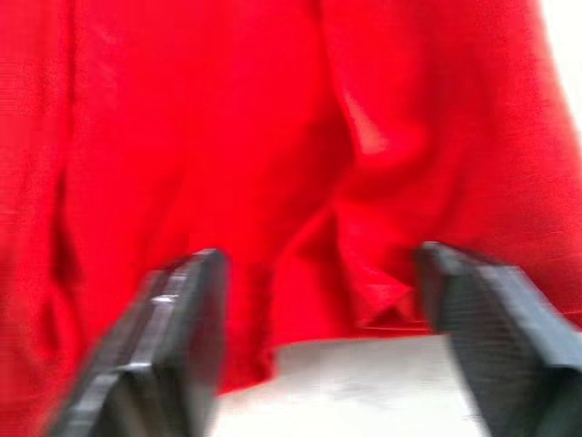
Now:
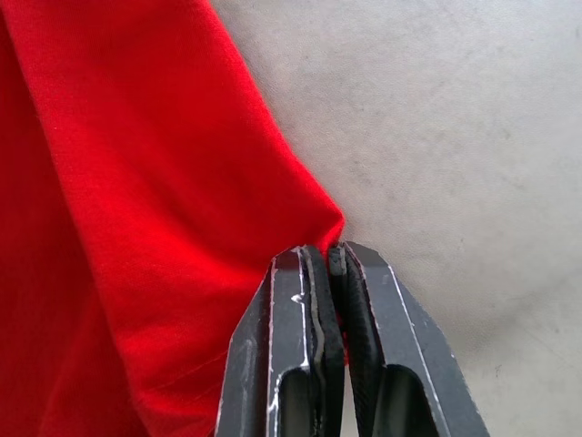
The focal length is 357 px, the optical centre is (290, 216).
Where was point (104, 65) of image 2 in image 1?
out of view
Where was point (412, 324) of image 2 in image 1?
moved
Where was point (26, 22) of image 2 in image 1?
out of view
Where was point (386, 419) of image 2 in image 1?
on the gripper
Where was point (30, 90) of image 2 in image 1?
out of view
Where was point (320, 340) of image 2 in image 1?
on the gripper
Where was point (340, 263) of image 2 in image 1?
on the gripper
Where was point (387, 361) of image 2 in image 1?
on the gripper
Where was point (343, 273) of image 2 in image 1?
on the gripper
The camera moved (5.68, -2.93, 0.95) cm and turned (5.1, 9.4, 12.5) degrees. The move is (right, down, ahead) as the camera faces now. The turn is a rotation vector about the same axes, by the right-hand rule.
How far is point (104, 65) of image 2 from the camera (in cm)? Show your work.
In image 1: out of view, so can't triangulate
Depth by eye ≈ 11.1 cm
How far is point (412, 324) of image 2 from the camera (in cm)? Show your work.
In image 1: it moved, so can't triangulate
Depth by eye ≈ 6.5 cm
